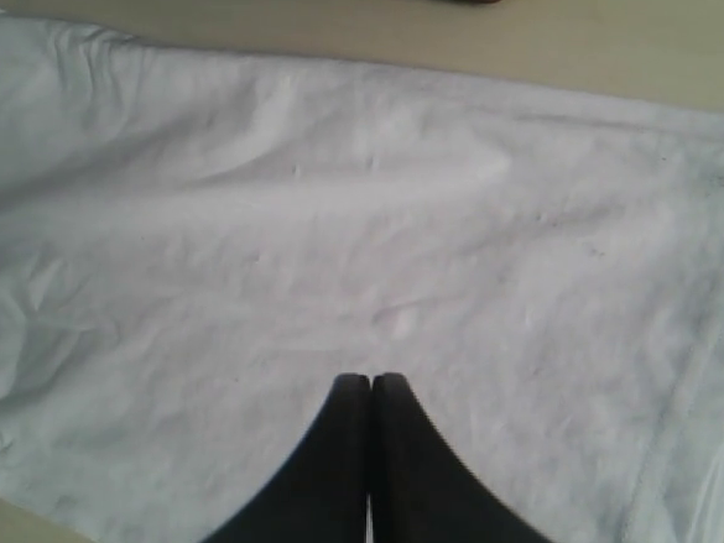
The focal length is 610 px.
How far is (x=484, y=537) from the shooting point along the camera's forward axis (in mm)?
67

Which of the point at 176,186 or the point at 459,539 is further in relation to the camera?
the point at 176,186

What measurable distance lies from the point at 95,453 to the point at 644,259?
0.835 ft

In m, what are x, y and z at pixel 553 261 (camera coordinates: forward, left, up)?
(0.252, -0.079, 0.004)

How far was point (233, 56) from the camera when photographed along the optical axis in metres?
0.304

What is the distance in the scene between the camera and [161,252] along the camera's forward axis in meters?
0.296

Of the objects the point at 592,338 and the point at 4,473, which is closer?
the point at 592,338

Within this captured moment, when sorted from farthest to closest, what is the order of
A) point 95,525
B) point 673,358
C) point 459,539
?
point 95,525, point 673,358, point 459,539

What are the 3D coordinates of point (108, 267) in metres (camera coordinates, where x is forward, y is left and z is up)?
(0.300, 0.123, 0.002)

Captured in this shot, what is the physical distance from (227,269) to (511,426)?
14.4cm

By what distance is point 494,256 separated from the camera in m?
0.258

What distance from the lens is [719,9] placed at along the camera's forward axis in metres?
0.251

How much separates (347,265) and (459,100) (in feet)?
0.295

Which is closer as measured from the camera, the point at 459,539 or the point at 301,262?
the point at 459,539

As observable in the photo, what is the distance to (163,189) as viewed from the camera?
301mm

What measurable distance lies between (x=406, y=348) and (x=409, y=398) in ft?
0.515

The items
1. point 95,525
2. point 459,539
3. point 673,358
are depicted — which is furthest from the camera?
point 95,525

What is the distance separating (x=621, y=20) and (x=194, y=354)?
240 millimetres

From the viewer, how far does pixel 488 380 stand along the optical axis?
0.251 meters

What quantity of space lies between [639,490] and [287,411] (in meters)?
0.142

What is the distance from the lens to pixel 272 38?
30.2cm

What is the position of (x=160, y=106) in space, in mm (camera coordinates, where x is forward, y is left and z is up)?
(309, 102, 84)

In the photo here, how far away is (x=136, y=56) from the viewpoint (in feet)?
1.041
